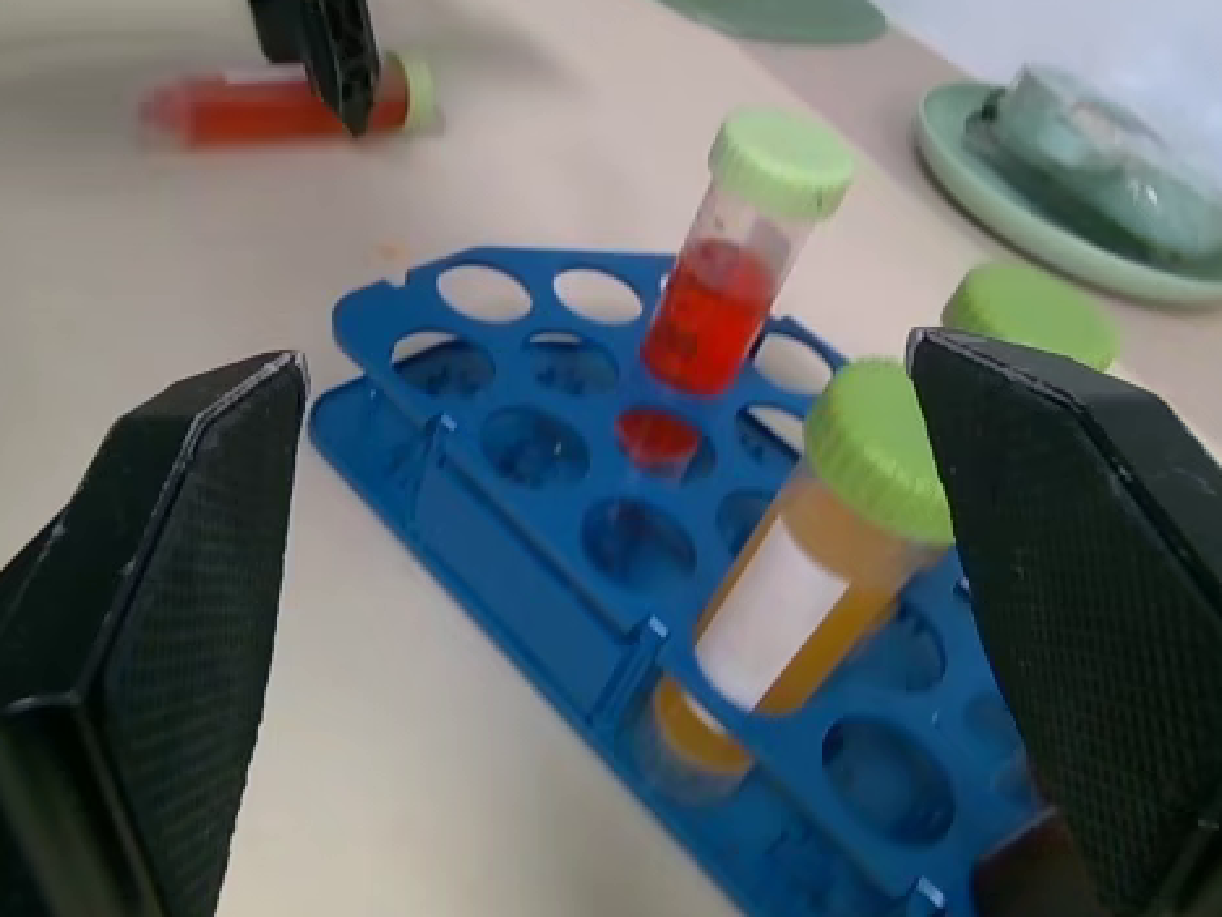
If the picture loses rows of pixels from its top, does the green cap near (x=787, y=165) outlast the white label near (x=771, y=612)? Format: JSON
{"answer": "no"}
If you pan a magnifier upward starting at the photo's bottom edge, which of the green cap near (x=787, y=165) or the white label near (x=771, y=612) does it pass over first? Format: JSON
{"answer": "the white label"}
